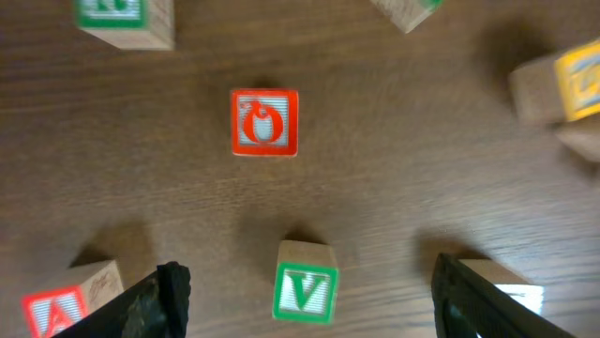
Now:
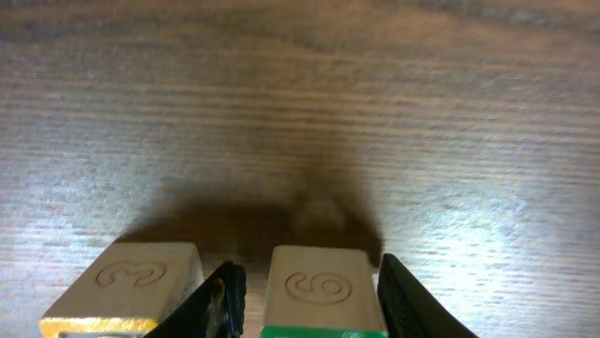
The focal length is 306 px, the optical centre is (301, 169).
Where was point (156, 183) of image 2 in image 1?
out of view
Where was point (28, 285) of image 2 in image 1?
out of view
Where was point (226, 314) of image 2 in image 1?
on the gripper
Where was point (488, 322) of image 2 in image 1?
out of view
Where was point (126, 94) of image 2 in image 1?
out of view
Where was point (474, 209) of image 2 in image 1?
out of view
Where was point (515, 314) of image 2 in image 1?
out of view
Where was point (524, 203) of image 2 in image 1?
out of view
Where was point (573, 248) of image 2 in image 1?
out of view
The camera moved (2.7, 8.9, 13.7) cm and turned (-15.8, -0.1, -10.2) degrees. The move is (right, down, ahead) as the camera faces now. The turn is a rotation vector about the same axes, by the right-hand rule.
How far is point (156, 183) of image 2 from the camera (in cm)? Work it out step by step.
In image 1: out of view, so can't triangulate
Depth by eye ≈ 9.1 cm
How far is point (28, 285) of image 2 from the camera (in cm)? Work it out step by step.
In image 1: out of view, so can't triangulate
Depth by eye ≈ 10.8 cm
